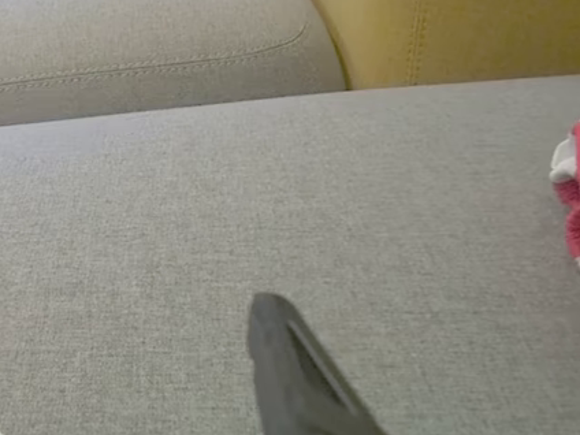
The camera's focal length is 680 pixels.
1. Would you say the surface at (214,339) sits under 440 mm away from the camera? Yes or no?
Yes
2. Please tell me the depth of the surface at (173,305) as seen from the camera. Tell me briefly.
Its depth is about 238 mm.
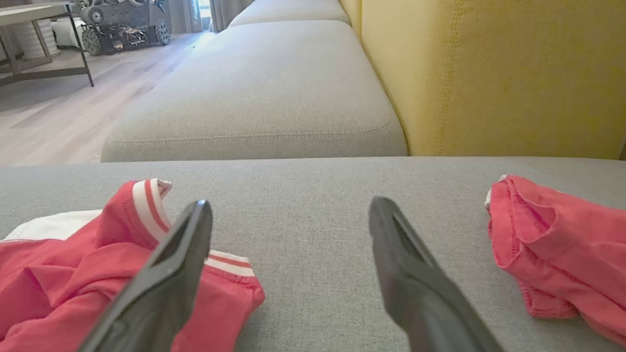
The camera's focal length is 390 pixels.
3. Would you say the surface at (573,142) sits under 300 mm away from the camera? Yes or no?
No
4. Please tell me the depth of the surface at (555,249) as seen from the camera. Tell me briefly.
Its depth is about 239 mm.
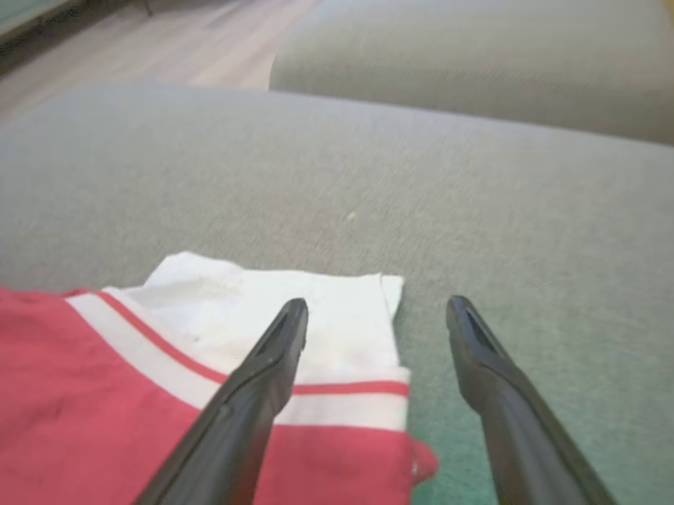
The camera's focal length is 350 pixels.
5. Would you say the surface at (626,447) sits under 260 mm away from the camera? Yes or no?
Yes
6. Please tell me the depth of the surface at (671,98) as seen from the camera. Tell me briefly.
Its depth is about 358 mm.
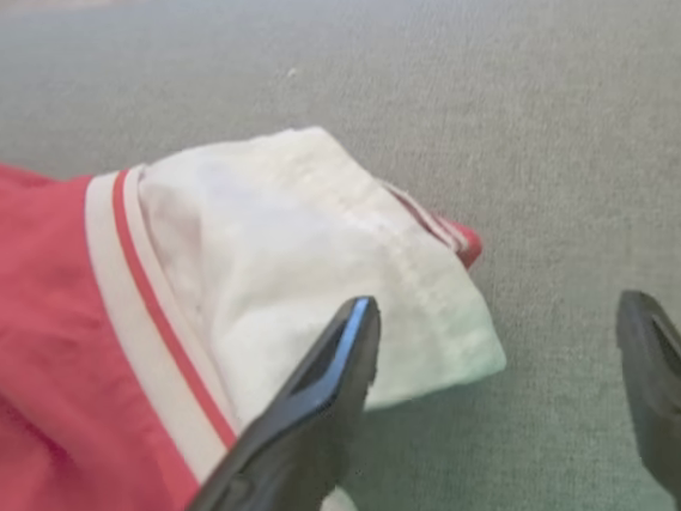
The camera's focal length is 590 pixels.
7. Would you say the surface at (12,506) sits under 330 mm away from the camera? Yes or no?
Yes
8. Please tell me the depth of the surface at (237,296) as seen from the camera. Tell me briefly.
Its depth is about 143 mm.
